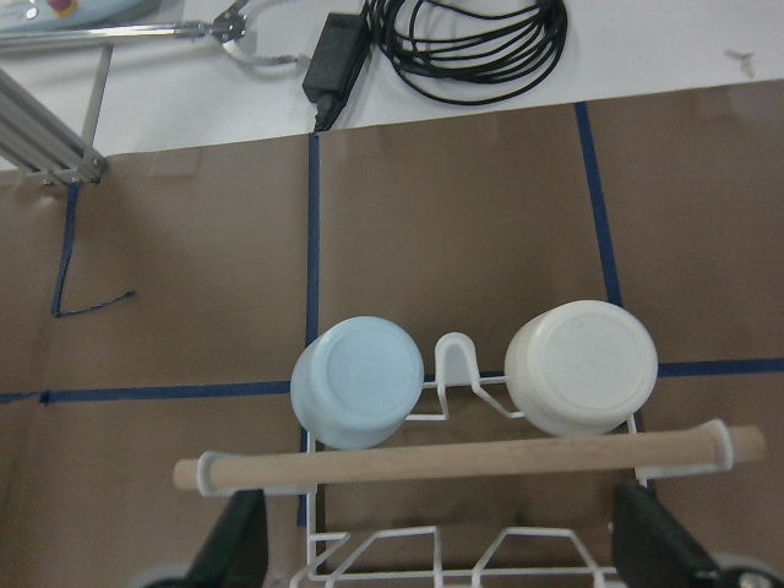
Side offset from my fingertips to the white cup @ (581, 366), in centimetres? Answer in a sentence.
The lateral move that lines the hand up with the white cup @ (581, 366) is 8.8 cm right.
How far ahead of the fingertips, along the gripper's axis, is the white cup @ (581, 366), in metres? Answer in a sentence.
To be level with the white cup @ (581, 366), the gripper must still advance 0.149 m.
